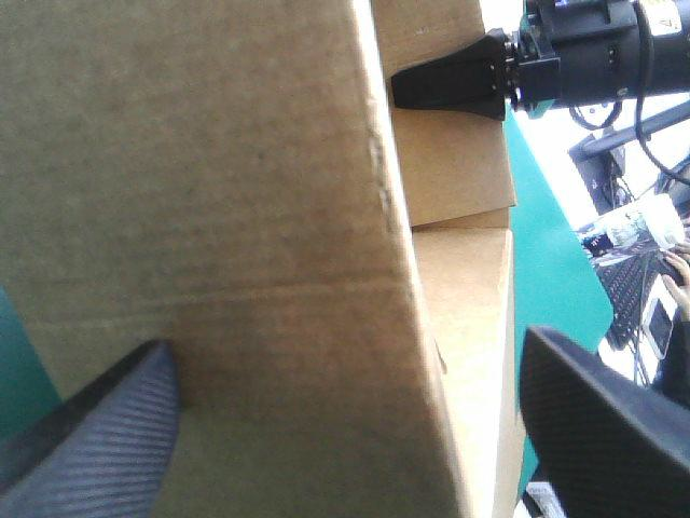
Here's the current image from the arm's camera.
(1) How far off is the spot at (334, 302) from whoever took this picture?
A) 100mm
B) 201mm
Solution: A) 100mm
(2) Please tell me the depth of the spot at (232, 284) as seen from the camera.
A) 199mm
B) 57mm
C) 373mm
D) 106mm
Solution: D) 106mm
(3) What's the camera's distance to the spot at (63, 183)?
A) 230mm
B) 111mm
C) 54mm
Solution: B) 111mm
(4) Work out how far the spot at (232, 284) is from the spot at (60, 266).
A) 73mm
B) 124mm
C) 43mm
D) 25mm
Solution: C) 43mm
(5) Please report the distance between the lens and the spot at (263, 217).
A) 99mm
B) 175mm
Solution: A) 99mm
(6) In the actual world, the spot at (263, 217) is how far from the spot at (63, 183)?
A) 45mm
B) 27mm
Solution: A) 45mm
